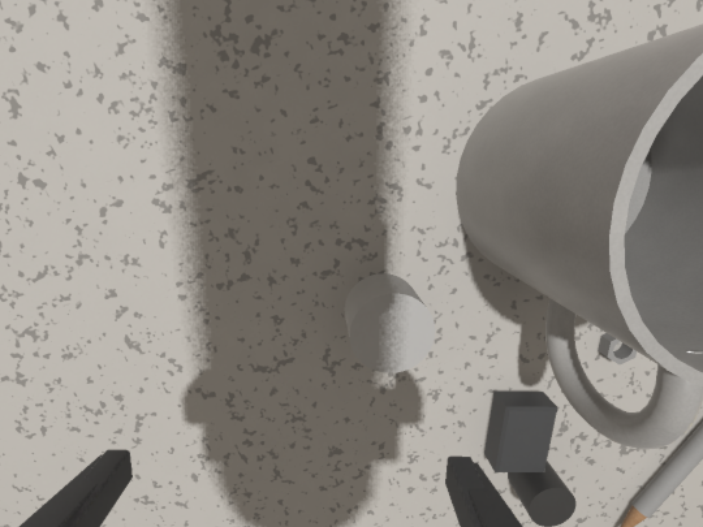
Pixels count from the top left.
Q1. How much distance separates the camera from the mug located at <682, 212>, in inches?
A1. 6.2in

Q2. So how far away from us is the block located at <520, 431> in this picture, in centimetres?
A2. 18.6cm

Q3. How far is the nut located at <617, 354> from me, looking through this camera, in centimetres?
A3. 19.4cm

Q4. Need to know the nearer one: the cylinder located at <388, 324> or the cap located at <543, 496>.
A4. The cylinder

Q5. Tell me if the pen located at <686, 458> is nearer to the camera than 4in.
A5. No

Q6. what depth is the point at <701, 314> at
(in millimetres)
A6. 127mm

